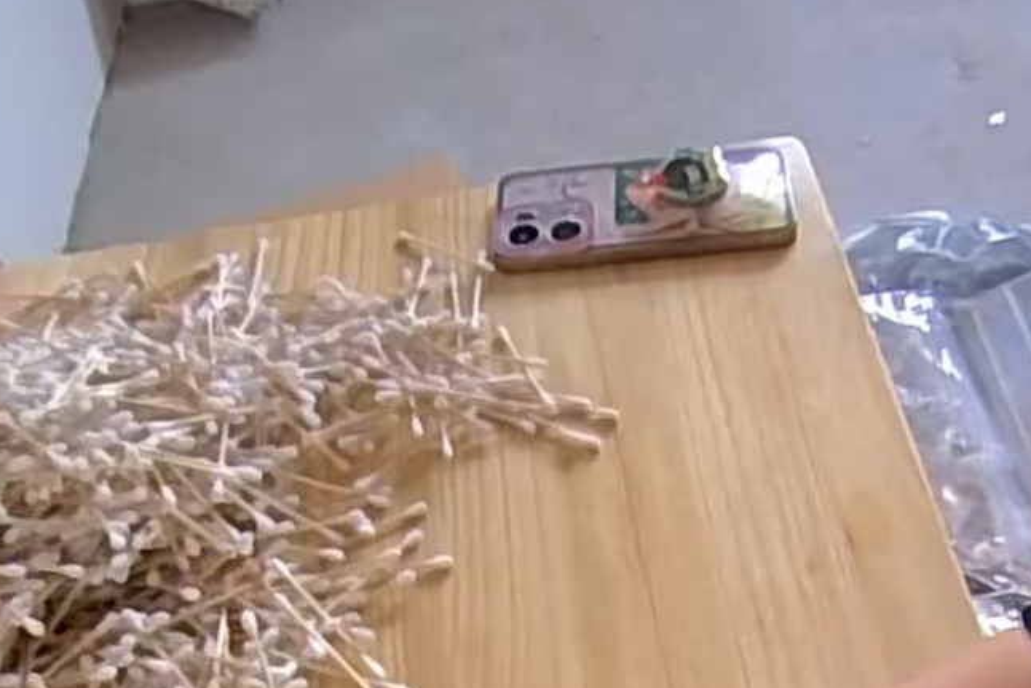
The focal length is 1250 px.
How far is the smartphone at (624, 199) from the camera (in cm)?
67.9
